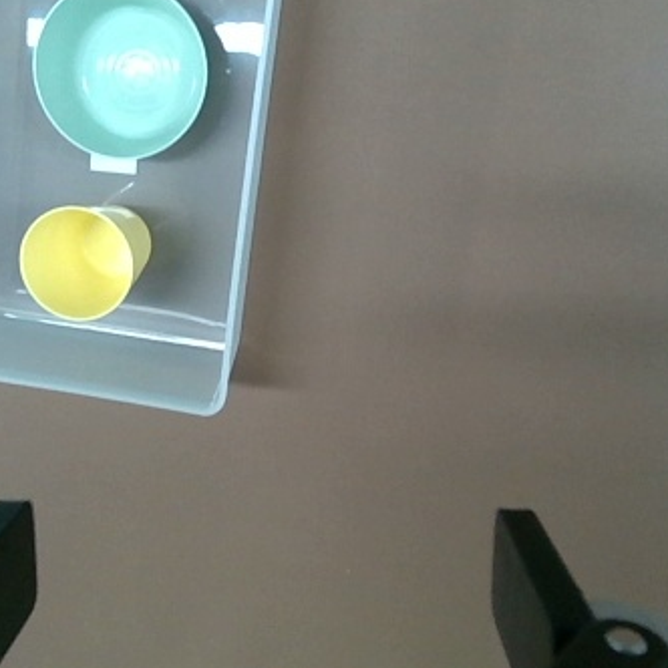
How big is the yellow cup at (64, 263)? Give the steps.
True size: about 8.1 cm
Opposite edges: (21, 263), (143, 263)
Apparent size = 143 - 21 = 122 px
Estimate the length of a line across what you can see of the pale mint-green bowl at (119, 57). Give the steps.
True size: about 12.2 cm
Opposite edges: (33, 68), (206, 68)
Apparent size = 206 - 33 = 173 px
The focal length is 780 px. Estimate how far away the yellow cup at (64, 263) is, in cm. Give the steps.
Depth = focal length * true size / apparent size = 780 * 8.1 / 122 = 51.8 cm
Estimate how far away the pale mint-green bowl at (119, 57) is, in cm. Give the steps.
Depth = focal length * true size / apparent size = 780 * 12.2 / 173 = 55.0 cm
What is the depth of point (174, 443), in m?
0.620
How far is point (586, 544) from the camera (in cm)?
61.0
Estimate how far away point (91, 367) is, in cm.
54.2
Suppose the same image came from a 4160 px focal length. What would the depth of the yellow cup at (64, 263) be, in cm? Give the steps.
Depth = focal length * true size / apparent size = 4160 * 8.1 / 122 = 276.2 cm
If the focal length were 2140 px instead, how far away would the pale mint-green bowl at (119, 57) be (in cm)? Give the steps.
Depth = focal length * true size / apparent size = 2140 * 12.2 / 173 = 150.9 cm
